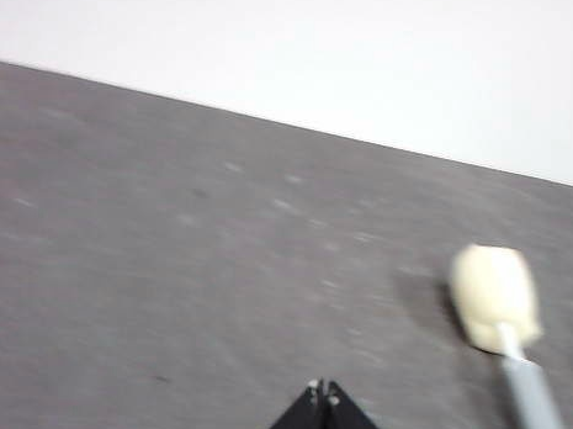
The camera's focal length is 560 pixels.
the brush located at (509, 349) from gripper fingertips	277 mm
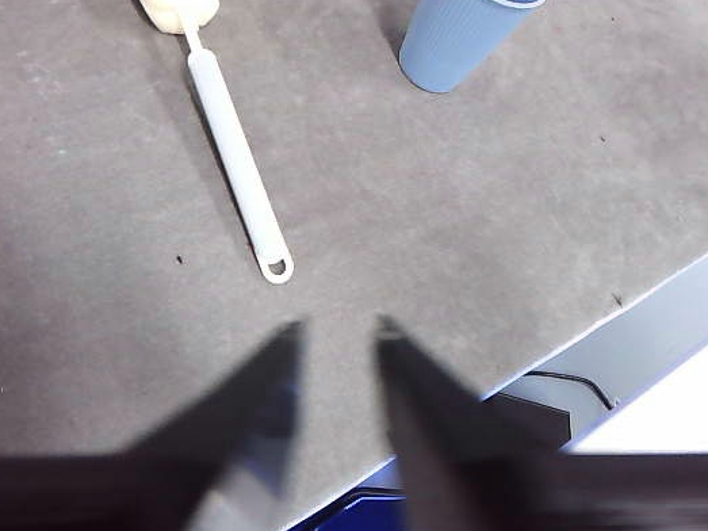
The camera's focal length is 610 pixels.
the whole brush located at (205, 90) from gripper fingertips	300 mm
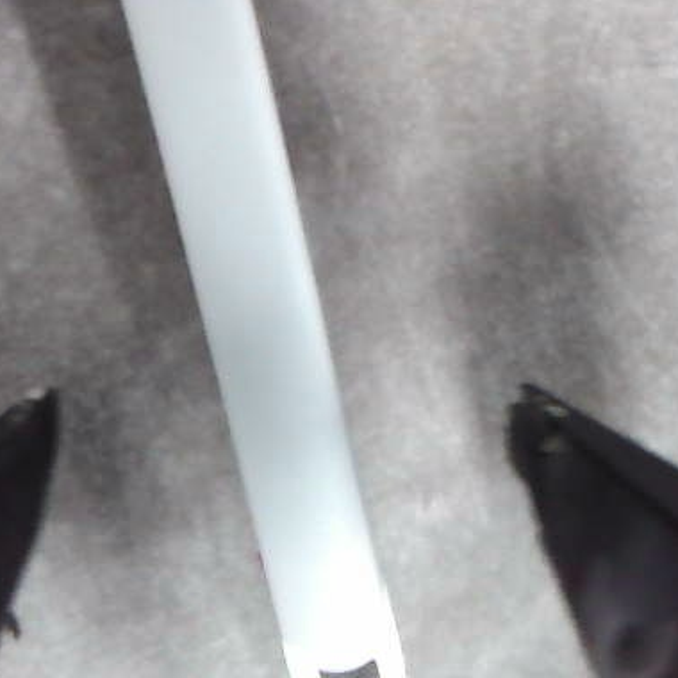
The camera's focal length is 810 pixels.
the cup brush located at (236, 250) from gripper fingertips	34 mm
